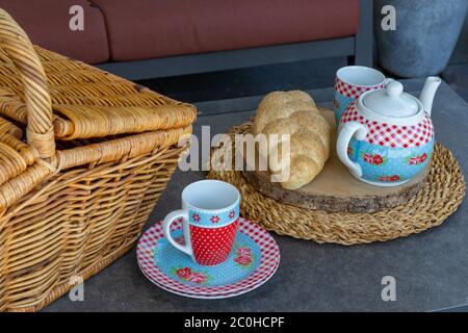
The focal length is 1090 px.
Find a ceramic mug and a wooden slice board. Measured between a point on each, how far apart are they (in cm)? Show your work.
Ceramic mug: pixel (206, 221), depth: about 143.4 cm
Wooden slice board: pixel (336, 187), depth: about 158.5 cm
Offset in the image plane: about 18.9 cm
Depth offset = 158.5 - 143.4 = 15.1 cm
Straight-line distance = sqrt(offset in the image plane^2 + depth offset^2) = sqrt(18.9^2 + 15.1^2) = 24.2 cm
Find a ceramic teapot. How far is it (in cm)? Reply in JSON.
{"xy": [388, 134], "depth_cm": 155.0}
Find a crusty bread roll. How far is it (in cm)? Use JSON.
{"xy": [300, 131], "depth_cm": 161.5}
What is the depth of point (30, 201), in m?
1.287
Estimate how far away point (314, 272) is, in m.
1.481
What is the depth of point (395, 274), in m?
1.478
